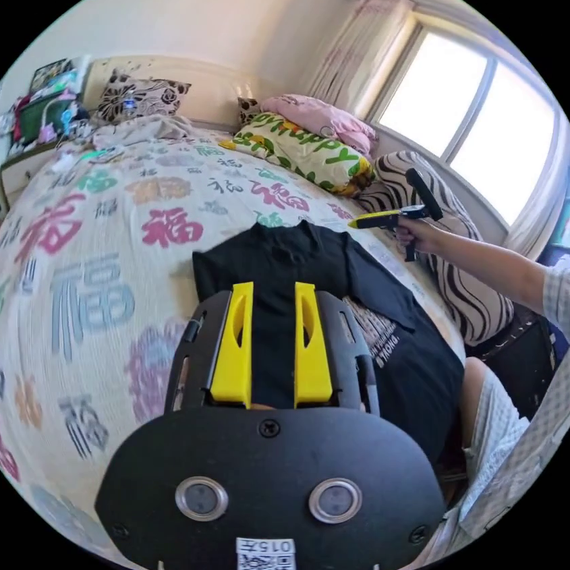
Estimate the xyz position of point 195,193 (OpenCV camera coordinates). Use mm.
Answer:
(-308, -317, 569)

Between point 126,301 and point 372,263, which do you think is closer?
point 126,301

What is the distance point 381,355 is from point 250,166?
1.09 metres

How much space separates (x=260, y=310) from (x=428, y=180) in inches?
51.40

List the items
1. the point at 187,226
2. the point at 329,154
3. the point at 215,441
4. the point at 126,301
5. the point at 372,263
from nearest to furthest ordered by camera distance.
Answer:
the point at 215,441
the point at 126,301
the point at 187,226
the point at 372,263
the point at 329,154

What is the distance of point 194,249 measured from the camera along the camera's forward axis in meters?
0.41

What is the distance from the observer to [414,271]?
93.9 centimetres

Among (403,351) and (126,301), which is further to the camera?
(403,351)

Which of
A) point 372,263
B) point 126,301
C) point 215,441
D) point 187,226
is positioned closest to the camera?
point 215,441

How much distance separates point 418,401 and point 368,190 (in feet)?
4.75

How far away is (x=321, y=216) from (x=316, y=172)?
59.5 centimetres

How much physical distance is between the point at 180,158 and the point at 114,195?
50.4 centimetres

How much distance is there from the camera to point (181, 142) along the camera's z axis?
94.9 centimetres

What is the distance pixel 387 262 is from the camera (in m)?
0.81

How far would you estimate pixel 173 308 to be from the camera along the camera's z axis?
0.30 m

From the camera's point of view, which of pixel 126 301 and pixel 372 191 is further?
pixel 372 191

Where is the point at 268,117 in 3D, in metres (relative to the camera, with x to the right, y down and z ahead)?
(-0.127, -1.561, 1.340)

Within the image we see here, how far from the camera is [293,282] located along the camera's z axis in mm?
455

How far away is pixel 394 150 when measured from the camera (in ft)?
4.34

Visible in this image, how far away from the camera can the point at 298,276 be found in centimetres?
47.3

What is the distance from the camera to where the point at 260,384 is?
11.14 inches

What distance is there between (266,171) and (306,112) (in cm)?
79.3

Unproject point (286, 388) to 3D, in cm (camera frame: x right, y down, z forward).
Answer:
(0.4, 17.4, 29.4)
